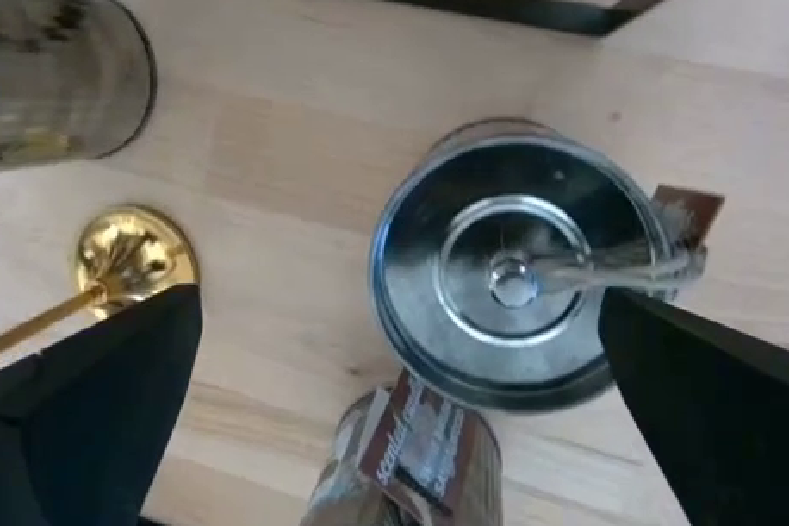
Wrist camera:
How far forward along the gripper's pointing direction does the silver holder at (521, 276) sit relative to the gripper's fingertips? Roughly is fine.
3 cm

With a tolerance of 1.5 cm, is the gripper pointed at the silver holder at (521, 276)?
No

